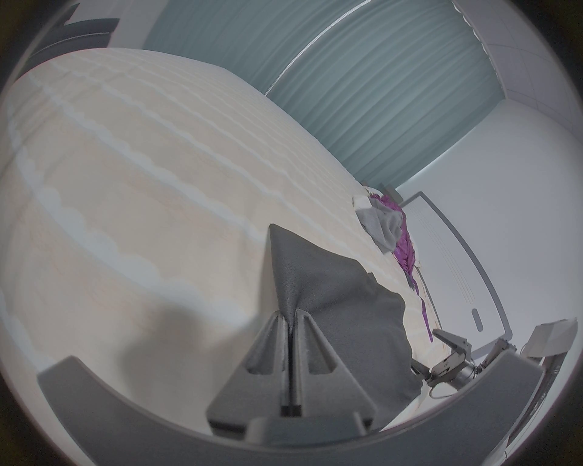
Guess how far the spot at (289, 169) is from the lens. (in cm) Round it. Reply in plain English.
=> Looking through the camera, the spot at (289, 169) is about 29 centimetres away.
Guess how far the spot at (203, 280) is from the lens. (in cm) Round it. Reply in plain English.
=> Looking through the camera, the spot at (203, 280) is about 9 centimetres away.
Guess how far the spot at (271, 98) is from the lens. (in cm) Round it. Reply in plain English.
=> Looking through the camera, the spot at (271, 98) is about 113 centimetres away.
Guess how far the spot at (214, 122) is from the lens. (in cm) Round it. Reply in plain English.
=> Looking through the camera, the spot at (214, 122) is about 20 centimetres away.
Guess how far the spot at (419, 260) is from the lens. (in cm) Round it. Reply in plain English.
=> Looking through the camera, the spot at (419, 260) is about 102 centimetres away.
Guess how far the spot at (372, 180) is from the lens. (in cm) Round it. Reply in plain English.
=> Looking through the camera, the spot at (372, 180) is about 164 centimetres away.
